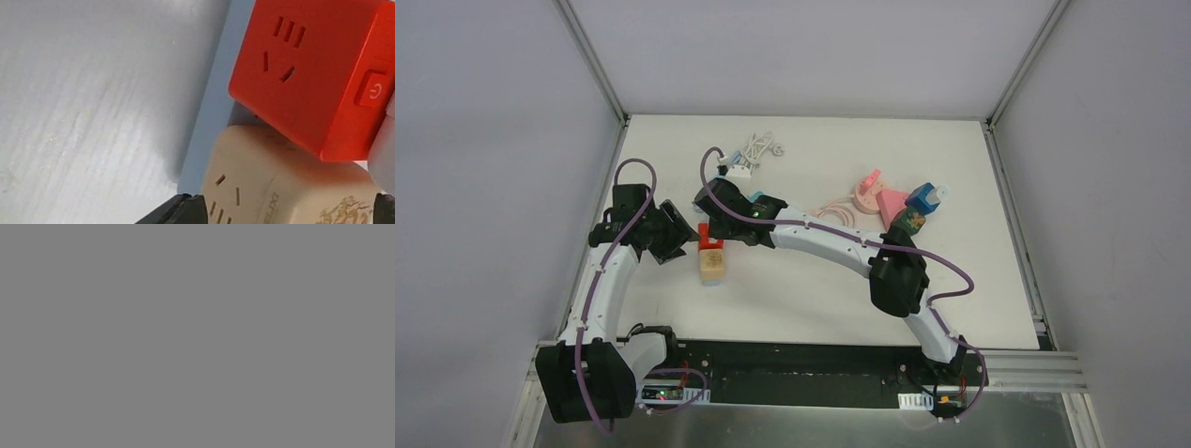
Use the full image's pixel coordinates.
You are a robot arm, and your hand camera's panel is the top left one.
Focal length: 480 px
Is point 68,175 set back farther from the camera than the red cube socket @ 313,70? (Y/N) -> Y.
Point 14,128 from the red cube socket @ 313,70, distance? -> About 135 millimetres apart.
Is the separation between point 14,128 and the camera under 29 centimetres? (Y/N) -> Y.
